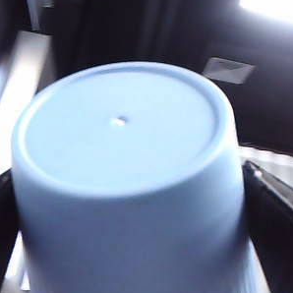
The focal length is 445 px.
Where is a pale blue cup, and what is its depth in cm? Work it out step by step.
Position in the image: (125, 147)
Edge pixels: (20, 217), (243, 184)
Size in pixels = sqrt((243 - 20)^2 + (217 - 184)^2) = 225 px
True size ≈ 5.3 cm
Depth = focal length * true size / size in pixels = 445 * 5.3 / 225 = 10.5 cm
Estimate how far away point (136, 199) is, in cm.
8.9
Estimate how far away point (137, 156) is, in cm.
9.6
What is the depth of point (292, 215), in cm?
9.8
